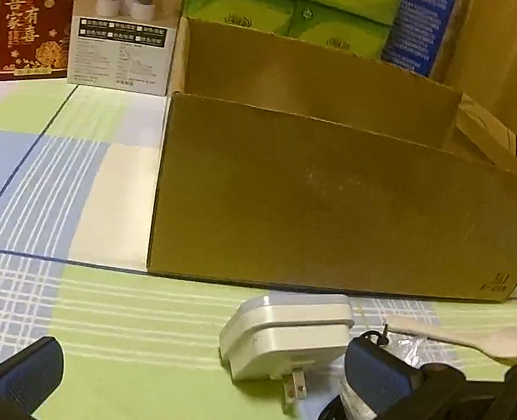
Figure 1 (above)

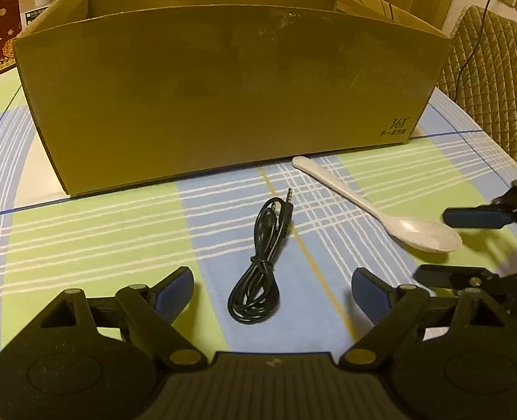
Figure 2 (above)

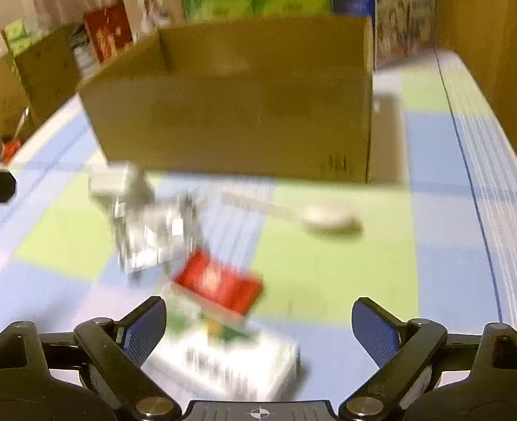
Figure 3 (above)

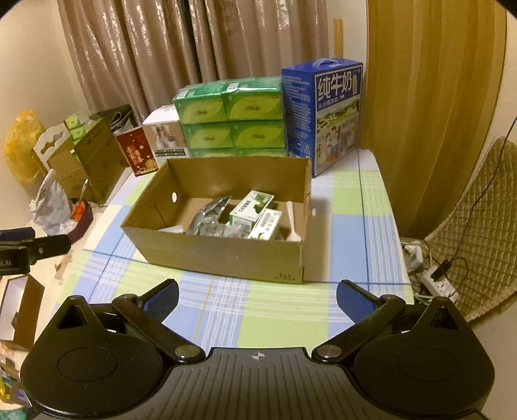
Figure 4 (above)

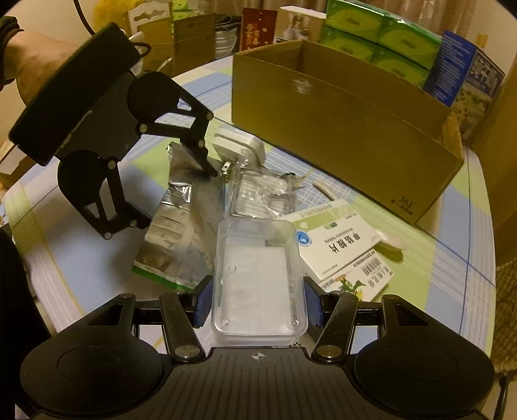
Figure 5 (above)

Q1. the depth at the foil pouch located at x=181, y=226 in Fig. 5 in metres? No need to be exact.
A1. 0.20 m

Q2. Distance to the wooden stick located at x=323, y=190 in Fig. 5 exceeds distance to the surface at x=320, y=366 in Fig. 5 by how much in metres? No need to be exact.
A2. 0.27 m

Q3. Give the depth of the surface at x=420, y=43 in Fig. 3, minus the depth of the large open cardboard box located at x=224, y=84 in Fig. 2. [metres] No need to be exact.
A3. 0.43 m

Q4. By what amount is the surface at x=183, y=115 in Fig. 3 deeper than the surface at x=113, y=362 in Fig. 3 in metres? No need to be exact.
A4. 0.29 m

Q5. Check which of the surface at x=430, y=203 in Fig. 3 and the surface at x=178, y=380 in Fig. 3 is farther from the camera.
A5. The surface at x=430, y=203 in Fig. 3

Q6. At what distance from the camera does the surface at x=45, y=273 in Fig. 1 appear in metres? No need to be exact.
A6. 0.26 m

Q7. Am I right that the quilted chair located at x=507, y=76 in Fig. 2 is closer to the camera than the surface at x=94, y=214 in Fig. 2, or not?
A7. No

